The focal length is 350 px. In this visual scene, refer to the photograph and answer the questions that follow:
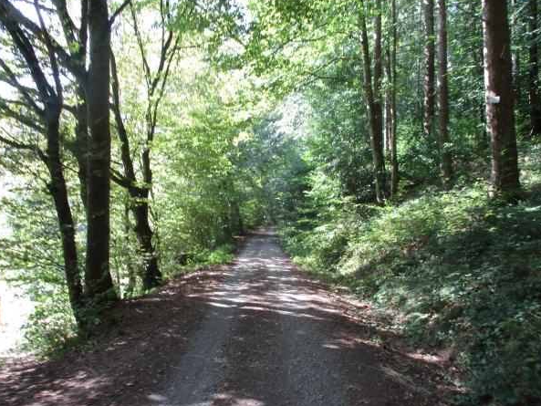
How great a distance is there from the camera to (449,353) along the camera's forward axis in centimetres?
510

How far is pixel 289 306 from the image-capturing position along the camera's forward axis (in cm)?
845

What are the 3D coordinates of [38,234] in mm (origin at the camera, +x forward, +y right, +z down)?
(9623, -6410, 883)

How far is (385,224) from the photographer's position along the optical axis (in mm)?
10924

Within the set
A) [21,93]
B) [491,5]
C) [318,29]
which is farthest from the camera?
[318,29]

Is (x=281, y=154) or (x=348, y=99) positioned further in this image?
(x=281, y=154)

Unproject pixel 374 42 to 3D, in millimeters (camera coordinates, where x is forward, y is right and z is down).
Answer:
(14268, 4218, -6511)

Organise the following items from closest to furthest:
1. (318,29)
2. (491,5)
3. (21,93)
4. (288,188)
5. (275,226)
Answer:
(491,5)
(21,93)
(318,29)
(288,188)
(275,226)

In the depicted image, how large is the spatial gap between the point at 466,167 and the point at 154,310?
35.9 ft

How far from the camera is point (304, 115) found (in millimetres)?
19151

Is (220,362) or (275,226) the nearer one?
(220,362)

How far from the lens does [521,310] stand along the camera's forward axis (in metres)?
4.62

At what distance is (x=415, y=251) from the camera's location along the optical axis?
8833 millimetres

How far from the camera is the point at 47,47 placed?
831 cm

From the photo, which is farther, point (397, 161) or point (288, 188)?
point (288, 188)

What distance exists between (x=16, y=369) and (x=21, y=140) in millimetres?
5733

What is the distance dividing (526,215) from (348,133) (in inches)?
433

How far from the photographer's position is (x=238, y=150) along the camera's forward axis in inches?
1015

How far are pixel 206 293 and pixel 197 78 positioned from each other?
10617 millimetres

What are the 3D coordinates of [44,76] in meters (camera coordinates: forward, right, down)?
(8.39, -5.43, -3.05)

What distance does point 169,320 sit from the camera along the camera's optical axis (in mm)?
7487

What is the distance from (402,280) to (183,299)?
18.3 feet

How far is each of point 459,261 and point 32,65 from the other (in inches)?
402
